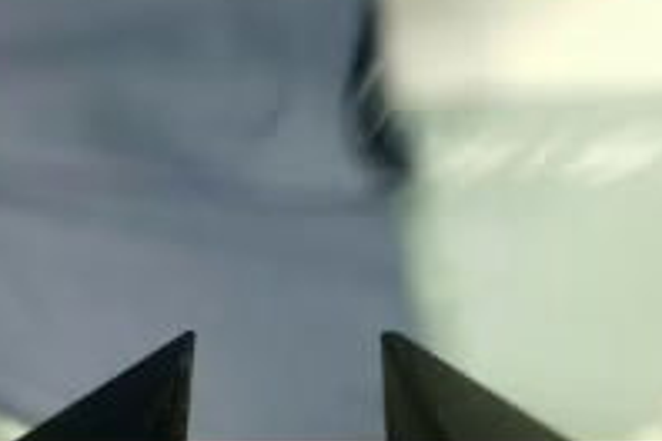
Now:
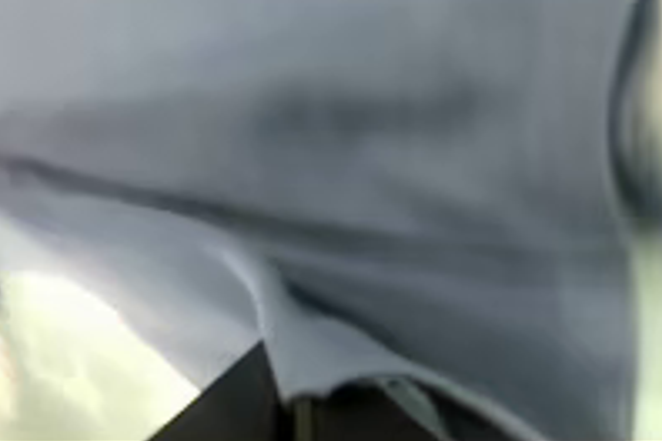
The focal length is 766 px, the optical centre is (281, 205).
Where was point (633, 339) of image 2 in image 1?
[401, 248]
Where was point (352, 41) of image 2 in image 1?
[169, 19]
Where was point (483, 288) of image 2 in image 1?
[291, 219]
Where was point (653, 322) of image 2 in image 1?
[413, 234]
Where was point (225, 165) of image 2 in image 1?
[66, 127]
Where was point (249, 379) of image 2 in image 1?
on the gripper
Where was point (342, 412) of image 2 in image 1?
on the gripper
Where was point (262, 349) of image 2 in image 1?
on the gripper
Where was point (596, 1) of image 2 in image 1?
out of view
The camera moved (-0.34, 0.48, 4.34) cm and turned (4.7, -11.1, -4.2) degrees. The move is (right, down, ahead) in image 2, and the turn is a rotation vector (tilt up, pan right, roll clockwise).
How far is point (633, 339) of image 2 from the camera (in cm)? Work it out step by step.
Same point in image 1: (401, 248)
Lens distortion: small
Corrected for the turn = (401, 248) rotated by (-4.7, 11.1, 4.2) degrees = (555, 330)
Parallax in x = 555 - 633 = -78 px
Pixels from centre = 555 - 281 = 274 px
Depth = (focal length * move right - pixels from centre * move ahead) / parallax = (766 * (-0.34) - 274 * 4.34) / (-78) = (-260.44 - 1189.16) / (-78) = -1449.6 / (-78) = 18.6 cm
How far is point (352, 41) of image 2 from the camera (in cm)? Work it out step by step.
Same point in image 1: (169, 19)
Lens distortion: small
Corrected for the turn = (169, 19) rotated by (-4.7, 11.1, 4.2) degrees = (330, 84)
Parallax in y = 84 - 41 = 43 px
Pixels from centre = 84 - 205 = -121 px
Depth = (focal length * move down - pixels from centre * move ahead) / parallax = (766 * 0.48 - (-121) * 4.34) / 43 = (367.68 - (-525.14)) / 43 = 892.82 / 43 = 20.8 cm
